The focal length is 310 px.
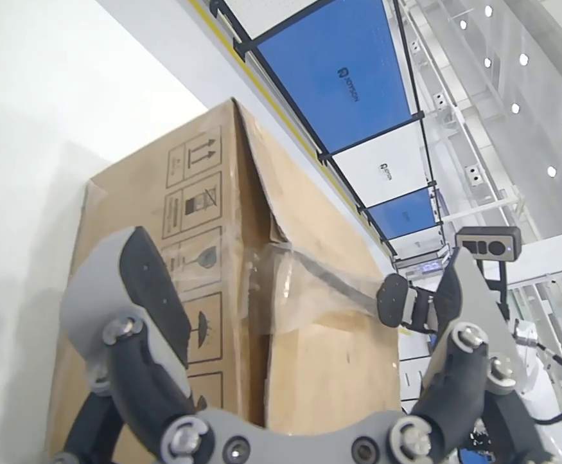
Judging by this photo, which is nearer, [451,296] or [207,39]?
[451,296]

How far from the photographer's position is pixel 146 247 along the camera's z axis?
9.7 centimetres

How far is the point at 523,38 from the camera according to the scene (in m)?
5.258

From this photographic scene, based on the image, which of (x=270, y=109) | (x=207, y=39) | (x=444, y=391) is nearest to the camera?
(x=444, y=391)

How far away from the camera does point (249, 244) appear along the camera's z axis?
6.89 inches

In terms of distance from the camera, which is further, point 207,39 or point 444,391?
point 207,39

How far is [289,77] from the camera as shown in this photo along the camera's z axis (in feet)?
8.217

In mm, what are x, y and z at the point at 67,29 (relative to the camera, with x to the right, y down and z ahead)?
(-209, -198, 300)

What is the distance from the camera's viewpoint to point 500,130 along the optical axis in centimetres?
579.0

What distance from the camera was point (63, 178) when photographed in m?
0.259

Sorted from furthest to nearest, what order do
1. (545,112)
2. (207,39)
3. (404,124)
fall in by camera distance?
1. (545,112)
2. (404,124)
3. (207,39)

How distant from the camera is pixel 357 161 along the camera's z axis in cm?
337.8

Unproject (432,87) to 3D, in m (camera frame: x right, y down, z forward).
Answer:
(2.839, -2.730, 5.561)

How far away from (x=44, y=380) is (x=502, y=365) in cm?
26.2

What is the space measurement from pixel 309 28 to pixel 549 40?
5933 millimetres

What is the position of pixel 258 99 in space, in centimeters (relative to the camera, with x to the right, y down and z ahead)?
(-16.8, -99.9, 232.2)

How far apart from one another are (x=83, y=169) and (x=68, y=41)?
0.438ft

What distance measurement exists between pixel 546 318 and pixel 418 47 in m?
6.071

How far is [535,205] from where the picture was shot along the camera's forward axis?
17.964ft

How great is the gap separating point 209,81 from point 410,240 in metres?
4.312

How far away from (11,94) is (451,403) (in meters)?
0.337

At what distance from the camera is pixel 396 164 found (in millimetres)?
3457

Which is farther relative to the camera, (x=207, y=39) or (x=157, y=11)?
(x=207, y=39)
